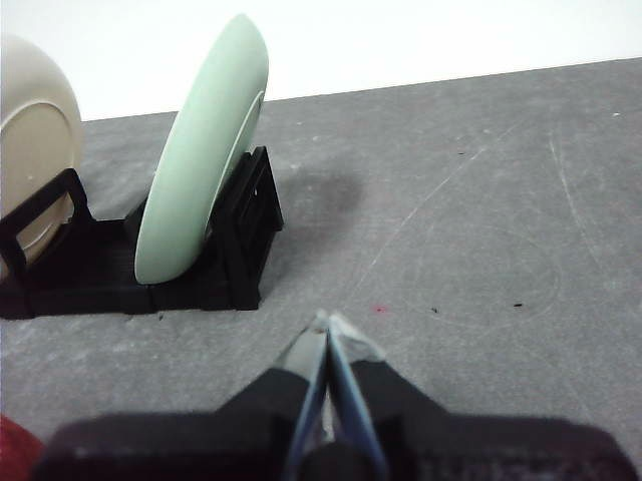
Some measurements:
From the tips of the fingers, how far forward along the approach axis is the plate at x=213, y=129? Tell me briefly.
Answer: About 13.7 cm, forward only.
The plate at x=213, y=129: left or right of the hand? Tell me briefly.
Answer: Looks like left.
